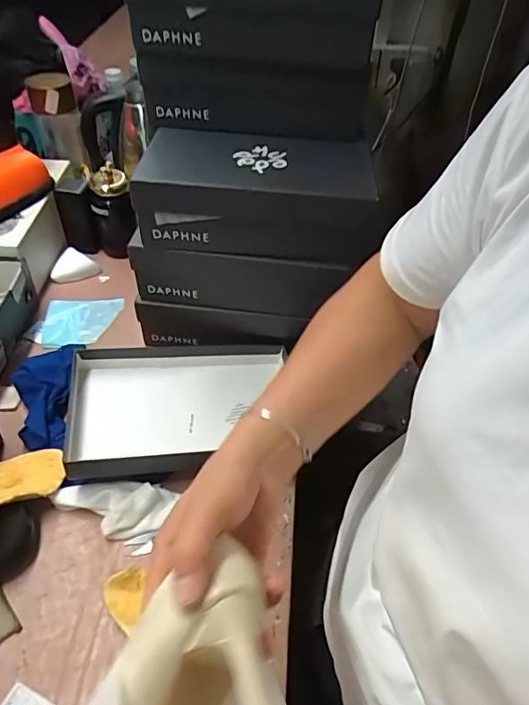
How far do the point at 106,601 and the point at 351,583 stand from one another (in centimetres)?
28.6

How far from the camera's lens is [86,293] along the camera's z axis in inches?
34.26

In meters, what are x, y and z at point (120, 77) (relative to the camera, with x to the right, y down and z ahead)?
(-0.343, -0.653, 1.171)

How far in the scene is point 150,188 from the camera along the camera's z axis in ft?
1.925

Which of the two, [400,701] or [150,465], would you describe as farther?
[150,465]

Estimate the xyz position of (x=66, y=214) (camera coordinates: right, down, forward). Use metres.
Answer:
(-0.344, -0.240, 0.856)

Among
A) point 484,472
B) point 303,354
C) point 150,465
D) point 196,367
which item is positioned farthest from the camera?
point 196,367

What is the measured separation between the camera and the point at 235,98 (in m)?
0.639

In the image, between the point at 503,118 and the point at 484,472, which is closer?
the point at 484,472

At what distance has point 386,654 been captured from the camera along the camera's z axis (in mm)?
341

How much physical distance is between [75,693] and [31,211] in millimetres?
708

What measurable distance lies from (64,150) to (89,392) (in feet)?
2.155

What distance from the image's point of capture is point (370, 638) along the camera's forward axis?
350 mm

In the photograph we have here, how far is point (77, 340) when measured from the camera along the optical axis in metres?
0.786

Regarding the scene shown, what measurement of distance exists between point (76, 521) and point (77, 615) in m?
0.105

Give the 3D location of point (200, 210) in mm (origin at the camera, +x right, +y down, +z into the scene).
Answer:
(-79, -174, 606)

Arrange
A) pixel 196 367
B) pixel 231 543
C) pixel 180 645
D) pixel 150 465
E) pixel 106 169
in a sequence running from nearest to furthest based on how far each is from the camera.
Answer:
pixel 180 645
pixel 231 543
pixel 150 465
pixel 196 367
pixel 106 169

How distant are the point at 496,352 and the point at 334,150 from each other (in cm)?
49.9

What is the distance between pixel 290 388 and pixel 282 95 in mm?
483

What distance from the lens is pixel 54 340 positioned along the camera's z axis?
0.774m

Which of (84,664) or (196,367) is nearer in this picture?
(84,664)

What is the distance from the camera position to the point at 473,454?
0.242 meters

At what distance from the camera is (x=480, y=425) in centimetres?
23.8
